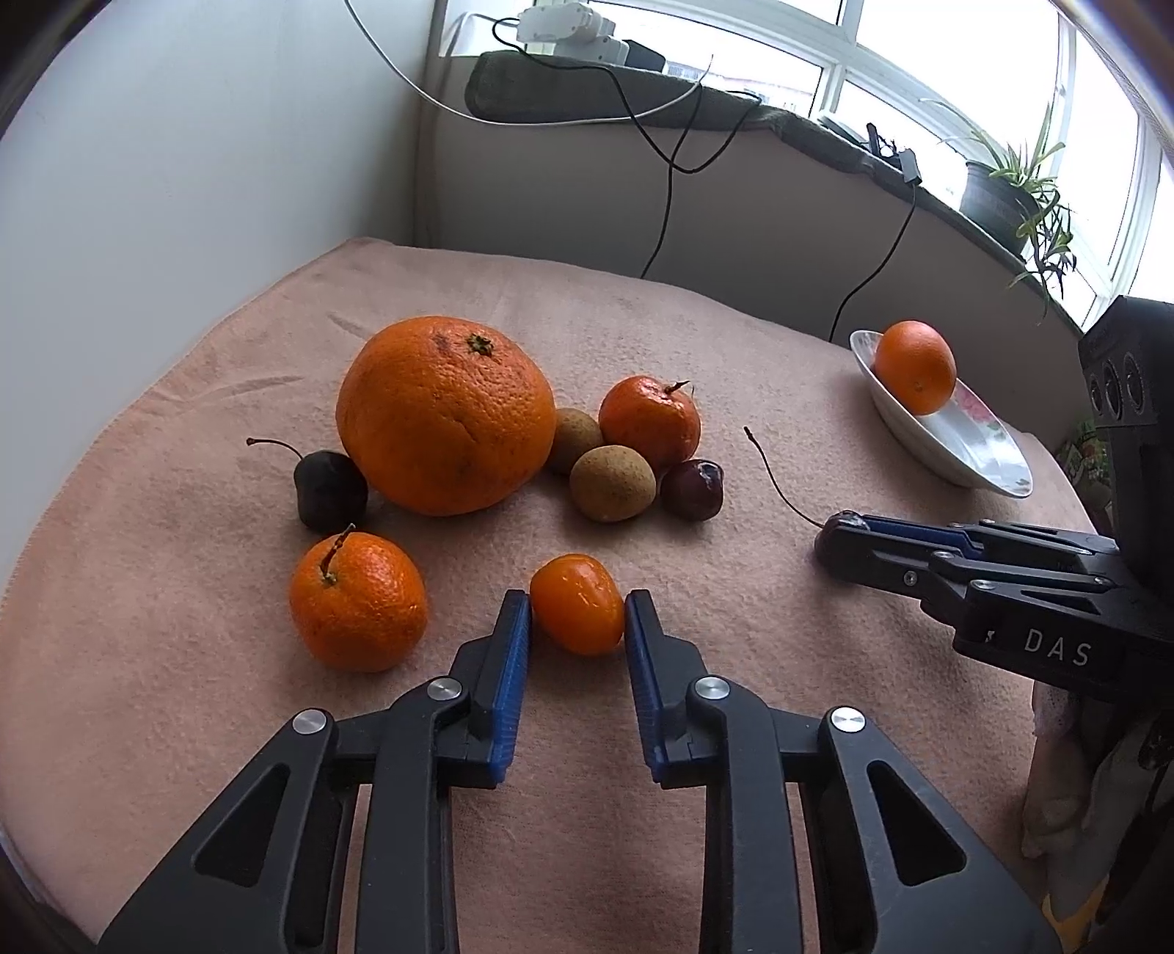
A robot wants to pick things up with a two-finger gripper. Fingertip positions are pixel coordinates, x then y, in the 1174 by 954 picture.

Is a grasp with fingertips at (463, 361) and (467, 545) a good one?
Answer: Yes

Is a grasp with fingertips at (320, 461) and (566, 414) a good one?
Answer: Yes

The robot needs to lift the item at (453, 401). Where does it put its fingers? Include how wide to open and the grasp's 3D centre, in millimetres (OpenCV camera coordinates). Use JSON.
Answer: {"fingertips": [[320, 462], [566, 412]], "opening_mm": 84, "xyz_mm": [-41, -17, 138]}

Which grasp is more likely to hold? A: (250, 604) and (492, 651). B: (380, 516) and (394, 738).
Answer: A

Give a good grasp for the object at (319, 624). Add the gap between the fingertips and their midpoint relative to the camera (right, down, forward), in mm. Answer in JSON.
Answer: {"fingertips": [[319, 530], [415, 732]], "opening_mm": 69, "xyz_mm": [-59, 35, 107]}

